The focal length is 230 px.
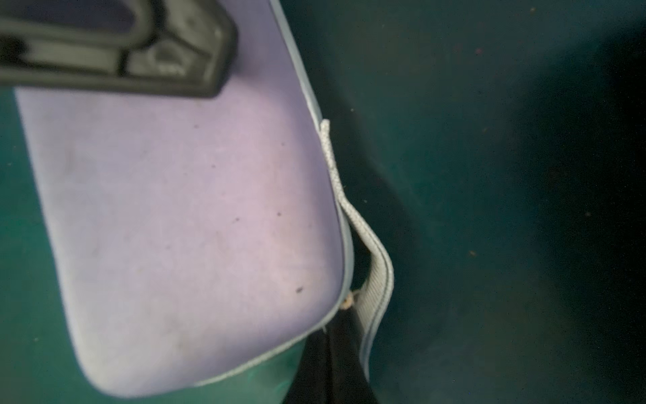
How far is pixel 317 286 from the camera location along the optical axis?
8.0 centimetres

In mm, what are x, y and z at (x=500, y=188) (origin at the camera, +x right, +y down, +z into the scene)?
(72, -1, 92)

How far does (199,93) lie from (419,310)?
108 millimetres

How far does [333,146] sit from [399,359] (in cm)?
8.8

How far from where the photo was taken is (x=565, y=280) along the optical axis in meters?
0.090

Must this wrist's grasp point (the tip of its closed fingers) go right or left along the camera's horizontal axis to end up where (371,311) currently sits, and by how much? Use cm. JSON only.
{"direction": "right", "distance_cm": 1.8}

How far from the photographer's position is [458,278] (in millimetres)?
94

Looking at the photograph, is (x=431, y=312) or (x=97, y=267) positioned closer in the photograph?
(x=97, y=267)

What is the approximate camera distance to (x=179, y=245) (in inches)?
2.65

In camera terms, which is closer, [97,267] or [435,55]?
[97,267]

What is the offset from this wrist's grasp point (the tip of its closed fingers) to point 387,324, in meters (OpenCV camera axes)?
(0.027, 0.002, 0.001)

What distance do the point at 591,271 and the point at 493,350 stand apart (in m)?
0.048

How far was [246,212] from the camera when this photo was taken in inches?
2.85

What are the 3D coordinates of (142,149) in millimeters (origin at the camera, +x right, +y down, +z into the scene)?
(-53, -11, 67)

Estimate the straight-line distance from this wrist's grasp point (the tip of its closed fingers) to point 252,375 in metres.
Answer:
0.042

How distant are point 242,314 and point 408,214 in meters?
0.072

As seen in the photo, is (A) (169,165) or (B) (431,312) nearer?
(A) (169,165)

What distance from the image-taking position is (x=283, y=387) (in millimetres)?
100

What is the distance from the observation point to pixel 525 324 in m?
0.091

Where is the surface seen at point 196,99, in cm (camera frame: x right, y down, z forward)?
(-3.9, -2.6, 7.0)

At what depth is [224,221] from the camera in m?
0.070

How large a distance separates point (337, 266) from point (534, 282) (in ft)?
0.264

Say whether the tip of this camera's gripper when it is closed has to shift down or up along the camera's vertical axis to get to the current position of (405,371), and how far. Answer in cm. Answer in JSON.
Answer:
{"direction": "down", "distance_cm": 2.0}

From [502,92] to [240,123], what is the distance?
0.104 metres

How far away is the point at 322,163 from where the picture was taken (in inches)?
3.45
